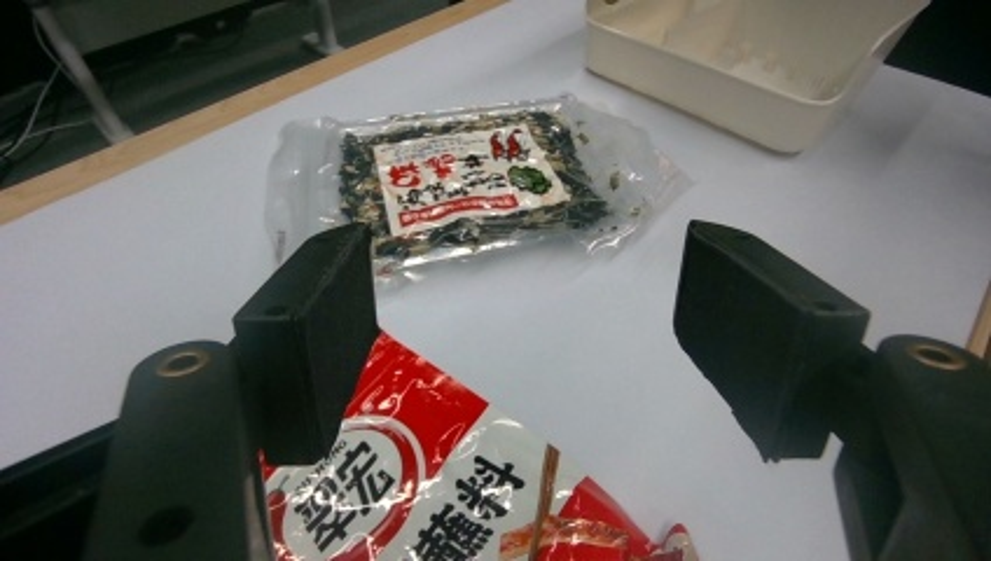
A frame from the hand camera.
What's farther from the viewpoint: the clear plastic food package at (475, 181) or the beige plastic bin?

Looks like the beige plastic bin.

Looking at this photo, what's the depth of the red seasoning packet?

Somewhere near 23.6 cm.

